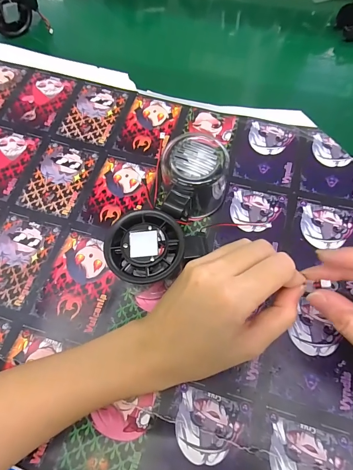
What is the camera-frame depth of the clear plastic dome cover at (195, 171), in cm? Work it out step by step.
Edges: (195, 132), (195, 220)
Actual span across the view ~ 7.9 cm
Span in the image = 220 - 132 = 88 px
Focal length ~ 290 px
Distance = focal length * actual span / span in the image = 290 * 7.9 / 88 = 26.0 cm
